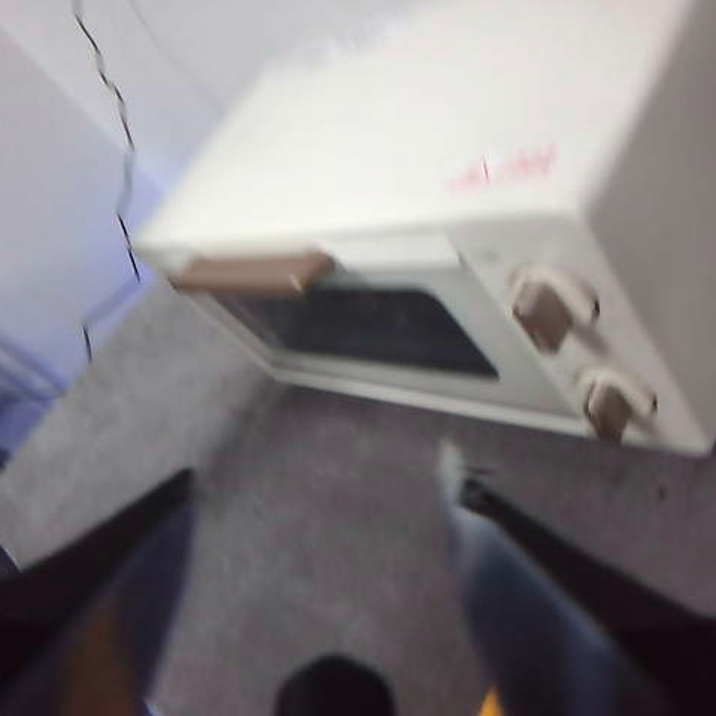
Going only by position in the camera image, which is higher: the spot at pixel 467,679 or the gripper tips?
The gripper tips.
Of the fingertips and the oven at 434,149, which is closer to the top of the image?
The oven at 434,149.
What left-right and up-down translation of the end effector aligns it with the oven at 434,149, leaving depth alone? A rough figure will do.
Right 5 cm, up 5 cm.
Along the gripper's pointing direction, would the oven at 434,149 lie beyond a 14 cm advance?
Yes.
